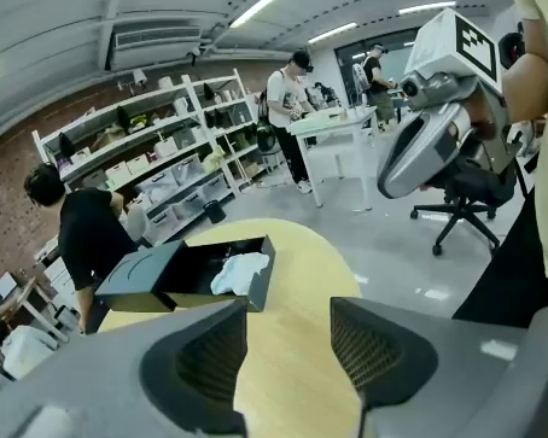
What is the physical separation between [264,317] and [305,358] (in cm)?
8.6

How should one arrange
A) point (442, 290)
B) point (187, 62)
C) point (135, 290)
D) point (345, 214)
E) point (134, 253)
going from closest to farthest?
1. point (135, 290)
2. point (134, 253)
3. point (442, 290)
4. point (345, 214)
5. point (187, 62)

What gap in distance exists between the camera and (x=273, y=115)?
1.90 m

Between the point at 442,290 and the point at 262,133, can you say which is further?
the point at 262,133

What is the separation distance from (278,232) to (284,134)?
1860 mm

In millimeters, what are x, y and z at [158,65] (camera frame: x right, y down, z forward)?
(-1907, -2446, 2129)

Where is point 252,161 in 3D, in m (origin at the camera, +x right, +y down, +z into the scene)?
(-0.398, -1.076, 3.277)

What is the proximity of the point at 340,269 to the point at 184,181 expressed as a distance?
2.49 meters

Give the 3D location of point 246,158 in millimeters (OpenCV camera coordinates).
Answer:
(-498, -1092, 3183)

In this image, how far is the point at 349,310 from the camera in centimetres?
7.7

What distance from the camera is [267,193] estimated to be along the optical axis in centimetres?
261.1

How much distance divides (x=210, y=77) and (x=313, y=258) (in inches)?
155.67

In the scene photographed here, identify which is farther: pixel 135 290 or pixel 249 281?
pixel 135 290

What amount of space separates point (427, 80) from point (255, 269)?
32.6 centimetres

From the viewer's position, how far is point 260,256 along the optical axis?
304 mm

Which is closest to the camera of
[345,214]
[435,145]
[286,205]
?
[435,145]

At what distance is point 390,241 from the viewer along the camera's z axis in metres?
1.13

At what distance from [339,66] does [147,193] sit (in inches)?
236.78

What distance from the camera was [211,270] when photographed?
37.9 centimetres

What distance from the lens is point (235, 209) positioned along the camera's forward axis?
2.52 metres

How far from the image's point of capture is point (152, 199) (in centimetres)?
197.5

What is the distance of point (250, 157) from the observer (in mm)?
3234
